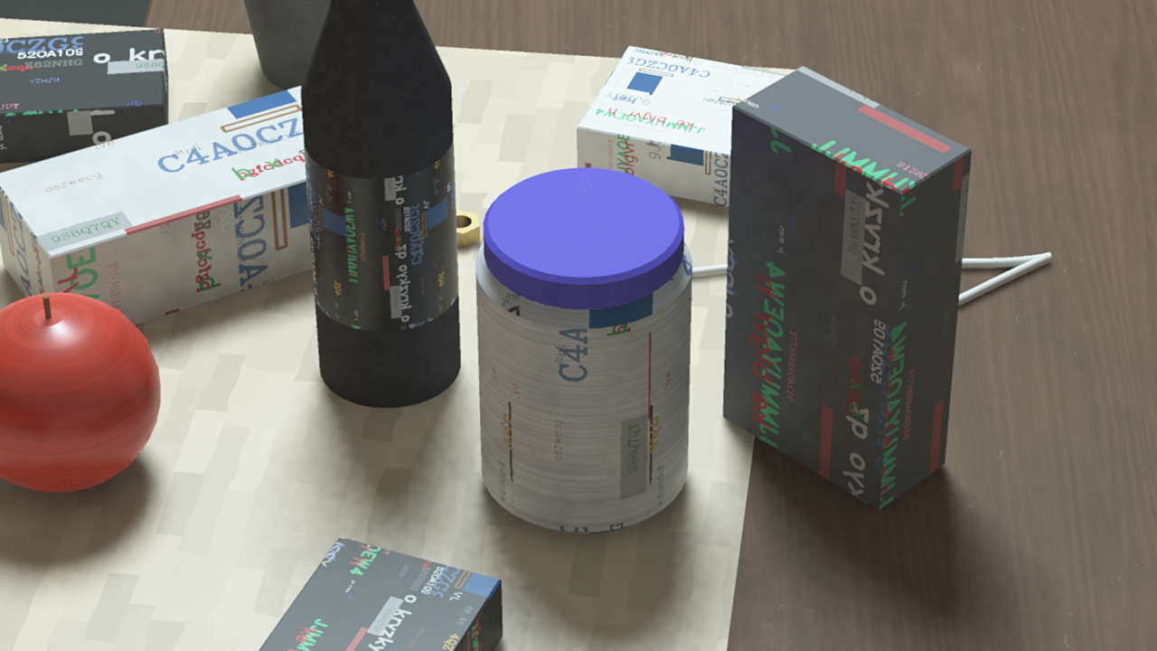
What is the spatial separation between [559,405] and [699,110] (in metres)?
0.28

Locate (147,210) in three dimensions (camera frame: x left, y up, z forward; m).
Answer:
(0.183, 0.049, 1.316)

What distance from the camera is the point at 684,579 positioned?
1.20 m

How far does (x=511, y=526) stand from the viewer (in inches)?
48.19

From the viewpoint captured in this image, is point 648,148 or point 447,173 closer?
point 447,173

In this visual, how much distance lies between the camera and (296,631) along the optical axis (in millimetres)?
1132

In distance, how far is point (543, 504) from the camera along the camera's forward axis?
1207 mm

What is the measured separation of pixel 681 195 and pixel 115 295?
0.866 feet

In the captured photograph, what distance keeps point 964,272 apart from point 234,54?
0.38 meters

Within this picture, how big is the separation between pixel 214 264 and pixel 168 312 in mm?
29

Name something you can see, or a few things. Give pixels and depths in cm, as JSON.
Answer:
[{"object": "jar", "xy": [584, 350], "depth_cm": 115.8}]

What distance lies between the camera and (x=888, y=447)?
1.21 metres

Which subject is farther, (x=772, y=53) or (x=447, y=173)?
(x=772, y=53)

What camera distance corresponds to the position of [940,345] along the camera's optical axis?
1.21m

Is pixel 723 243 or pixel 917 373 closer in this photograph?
pixel 917 373

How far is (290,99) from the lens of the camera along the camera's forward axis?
4.544 ft

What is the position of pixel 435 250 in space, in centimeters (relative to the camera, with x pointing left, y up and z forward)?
(5.8, 3.0, 124.8)

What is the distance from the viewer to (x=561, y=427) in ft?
3.88
